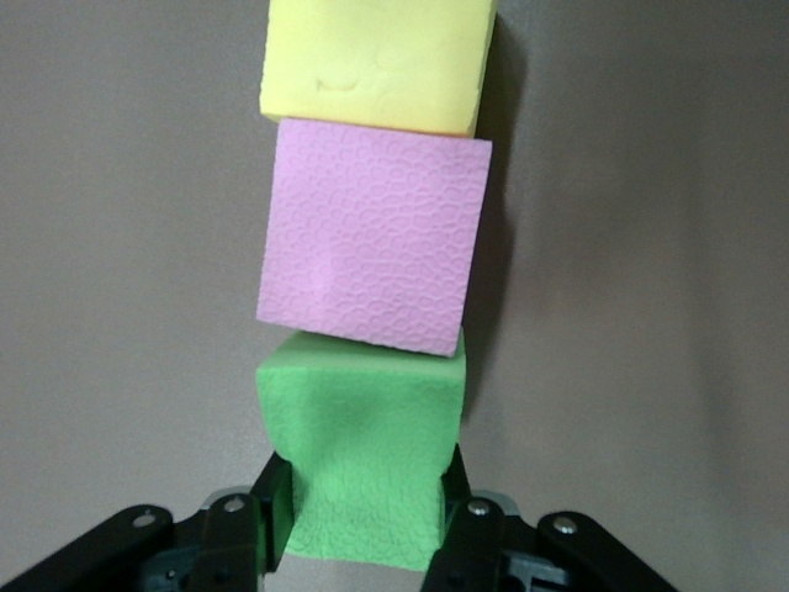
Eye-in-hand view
Planning a pinch grasp on the pink block at (374, 218): how wide is it (metres)?
0.059m
What's the spatial distance between the pink block at (374, 218) and the green block at (363, 416) (metres)?
0.056m
